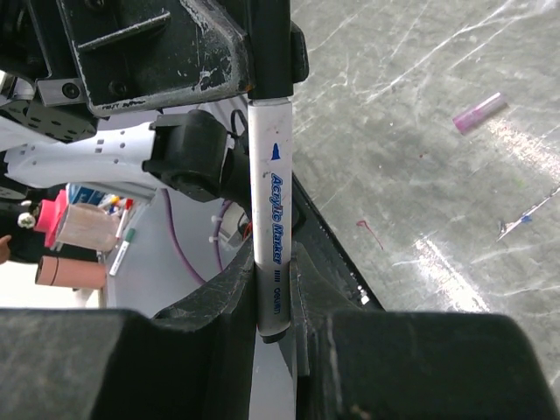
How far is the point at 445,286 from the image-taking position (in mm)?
267

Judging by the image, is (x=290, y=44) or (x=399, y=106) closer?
(x=290, y=44)

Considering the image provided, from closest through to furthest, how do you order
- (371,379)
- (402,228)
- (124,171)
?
(371,379) < (402,228) < (124,171)

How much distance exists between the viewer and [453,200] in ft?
0.915

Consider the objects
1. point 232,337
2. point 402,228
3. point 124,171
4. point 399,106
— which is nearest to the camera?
point 232,337

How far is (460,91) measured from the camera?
0.298m

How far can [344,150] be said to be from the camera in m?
0.378

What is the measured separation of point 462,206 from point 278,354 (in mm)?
235

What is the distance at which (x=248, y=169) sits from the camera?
410 mm

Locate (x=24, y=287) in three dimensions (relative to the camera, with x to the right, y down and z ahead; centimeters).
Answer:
(-143.6, 43.2, 185.6)

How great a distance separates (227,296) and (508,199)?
24.3 cm

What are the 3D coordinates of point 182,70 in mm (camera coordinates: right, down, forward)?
(-32, -43, 105)

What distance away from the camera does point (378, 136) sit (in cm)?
35.0

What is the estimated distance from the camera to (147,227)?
702 millimetres

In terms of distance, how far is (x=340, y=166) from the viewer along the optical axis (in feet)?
1.231

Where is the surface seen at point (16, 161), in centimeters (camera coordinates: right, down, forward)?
(-30.9, -5.4, 38.8)

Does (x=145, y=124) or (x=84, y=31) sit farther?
(x=145, y=124)

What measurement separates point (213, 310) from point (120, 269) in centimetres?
76.8

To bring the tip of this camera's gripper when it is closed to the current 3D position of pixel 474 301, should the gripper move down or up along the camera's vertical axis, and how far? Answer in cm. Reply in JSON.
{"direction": "down", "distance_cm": 5.0}

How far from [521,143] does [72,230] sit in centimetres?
82.7

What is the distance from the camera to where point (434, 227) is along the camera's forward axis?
285 millimetres

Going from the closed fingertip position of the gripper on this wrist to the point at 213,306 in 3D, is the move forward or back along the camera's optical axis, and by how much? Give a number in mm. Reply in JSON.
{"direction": "back", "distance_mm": 69}

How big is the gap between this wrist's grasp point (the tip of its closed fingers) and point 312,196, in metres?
0.250

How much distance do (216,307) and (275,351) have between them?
1.043 feet

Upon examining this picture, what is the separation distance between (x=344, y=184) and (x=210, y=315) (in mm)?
306

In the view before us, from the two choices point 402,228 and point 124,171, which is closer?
point 402,228

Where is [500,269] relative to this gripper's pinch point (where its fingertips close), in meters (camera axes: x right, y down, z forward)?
(0.158, 0.025, 0.094)
